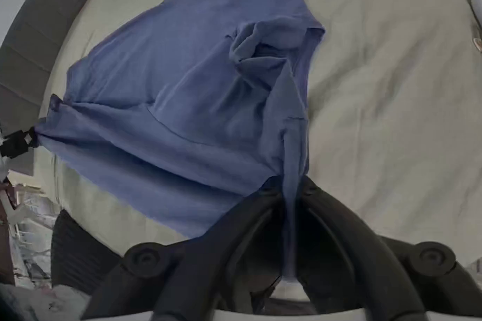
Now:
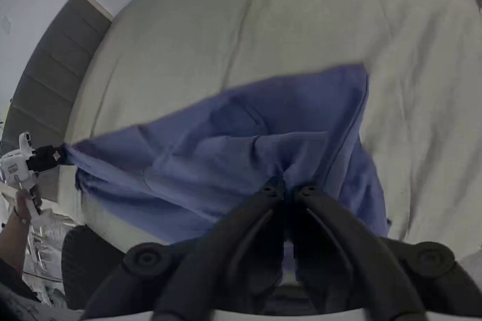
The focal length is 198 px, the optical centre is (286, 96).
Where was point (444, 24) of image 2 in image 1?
[429, 50]
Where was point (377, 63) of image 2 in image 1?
[339, 86]
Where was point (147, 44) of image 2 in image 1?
[119, 21]
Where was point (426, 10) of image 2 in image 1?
[414, 29]
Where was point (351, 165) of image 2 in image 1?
hidden
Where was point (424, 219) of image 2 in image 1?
hidden
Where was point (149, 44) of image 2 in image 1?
[121, 21]
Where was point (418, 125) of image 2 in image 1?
[369, 165]
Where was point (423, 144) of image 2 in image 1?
[369, 187]
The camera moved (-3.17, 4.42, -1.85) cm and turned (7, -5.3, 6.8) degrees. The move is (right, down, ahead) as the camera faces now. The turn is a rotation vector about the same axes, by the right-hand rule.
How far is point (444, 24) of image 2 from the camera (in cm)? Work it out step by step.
Match in image 1: (429, 50)
Lens distortion: too large to triangulate
Depth by eye ≈ 20.2 cm
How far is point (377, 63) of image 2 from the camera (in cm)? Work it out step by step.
Match in image 1: (339, 86)
Lens distortion: too large to triangulate
Depth by eye ≈ 21.1 cm
